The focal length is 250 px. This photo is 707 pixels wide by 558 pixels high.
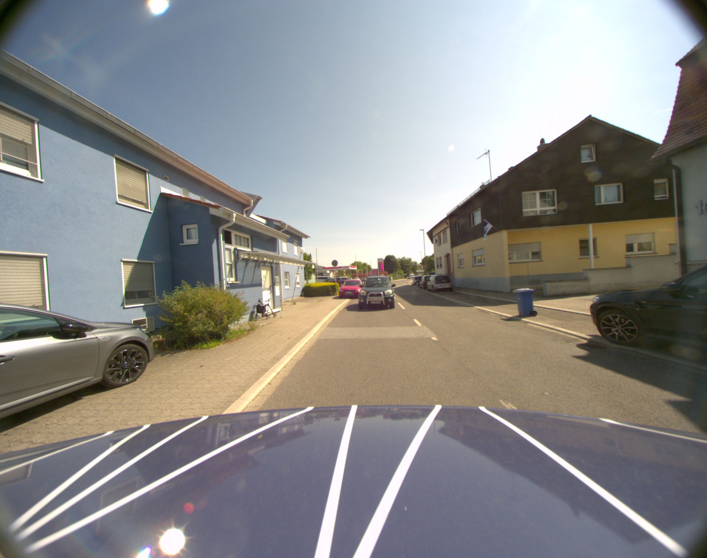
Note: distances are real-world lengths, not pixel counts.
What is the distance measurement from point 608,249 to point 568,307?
11.0 m

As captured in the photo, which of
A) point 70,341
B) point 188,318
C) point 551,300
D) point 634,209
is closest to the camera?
point 70,341

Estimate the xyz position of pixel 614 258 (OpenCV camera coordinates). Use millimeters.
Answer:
(17140, -1519, 16371)

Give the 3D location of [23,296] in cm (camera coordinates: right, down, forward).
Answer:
(-637, 28, 477)

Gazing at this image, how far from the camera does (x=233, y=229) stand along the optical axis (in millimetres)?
9036

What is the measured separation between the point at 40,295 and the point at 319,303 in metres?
12.5

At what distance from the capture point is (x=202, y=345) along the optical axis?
20.1 feet

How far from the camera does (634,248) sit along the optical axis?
16.2 m

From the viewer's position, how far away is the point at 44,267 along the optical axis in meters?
5.06

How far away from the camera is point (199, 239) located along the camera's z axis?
7.83 meters

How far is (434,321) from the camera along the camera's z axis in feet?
30.0

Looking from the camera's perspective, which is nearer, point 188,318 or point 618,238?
point 188,318

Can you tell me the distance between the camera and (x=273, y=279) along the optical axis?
12188 mm

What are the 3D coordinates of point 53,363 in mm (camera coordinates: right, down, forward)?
(-3624, 982, 2982)

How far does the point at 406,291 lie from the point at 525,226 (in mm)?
12543

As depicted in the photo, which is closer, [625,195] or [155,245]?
[155,245]

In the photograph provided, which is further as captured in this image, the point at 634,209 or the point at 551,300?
the point at 634,209

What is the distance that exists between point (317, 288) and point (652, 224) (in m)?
23.7

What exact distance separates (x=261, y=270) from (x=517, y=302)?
10.3m

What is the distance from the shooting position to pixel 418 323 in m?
8.84

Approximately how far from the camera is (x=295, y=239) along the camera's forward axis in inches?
844

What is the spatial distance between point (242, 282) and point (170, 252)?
2411mm

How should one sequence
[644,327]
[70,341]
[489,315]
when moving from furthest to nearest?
[489,315]
[644,327]
[70,341]
